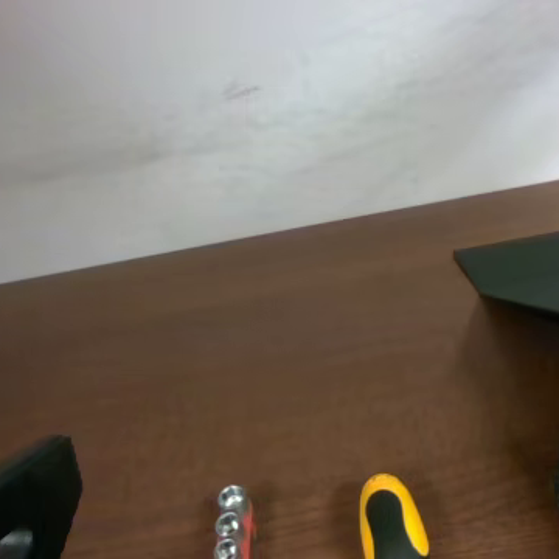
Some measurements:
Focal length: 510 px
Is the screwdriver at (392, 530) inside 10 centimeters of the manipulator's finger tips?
nope
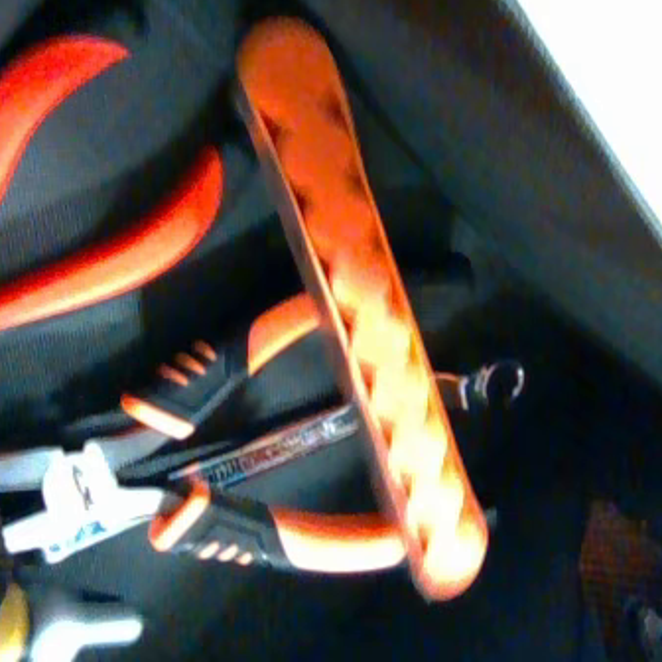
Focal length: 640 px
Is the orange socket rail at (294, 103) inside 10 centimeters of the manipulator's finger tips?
yep
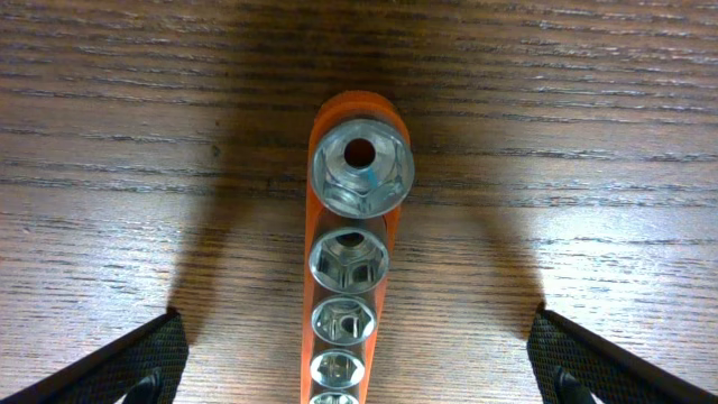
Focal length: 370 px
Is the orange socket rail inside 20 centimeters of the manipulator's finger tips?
yep
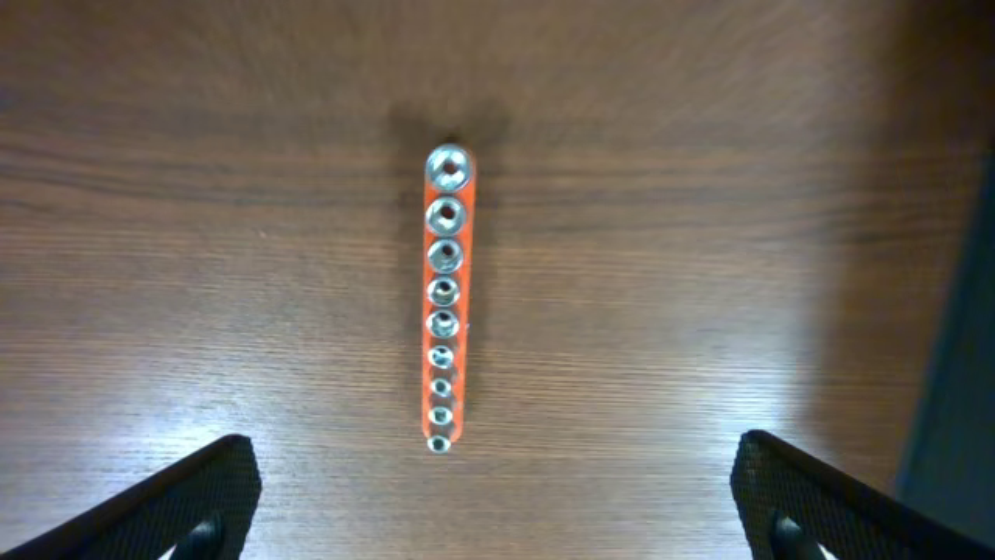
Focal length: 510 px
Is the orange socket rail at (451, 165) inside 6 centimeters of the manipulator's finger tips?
nope
